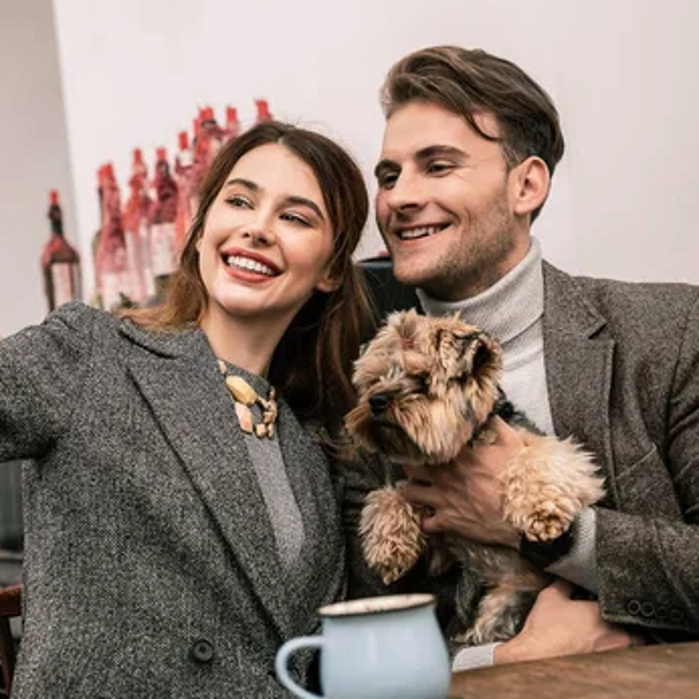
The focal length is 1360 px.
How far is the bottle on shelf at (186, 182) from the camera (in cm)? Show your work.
Endpoints: (181, 131), (181, 249)
True span ≈ 32.7 cm
Span in pixels = 249 − 131 = 118 px
Depth = focal length × true span ÷ span in pixels = 1360 × 32.7 ÷ 118 = 376.9 cm
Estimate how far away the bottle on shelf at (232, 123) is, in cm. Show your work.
Endpoints: (232, 105), (232, 140)
True span ≈ 9.1 cm
Span in pixels = 140 − 105 = 35 px
Depth = focal length × true span ÷ span in pixels = 1360 × 9.1 ÷ 35 = 353.6 cm
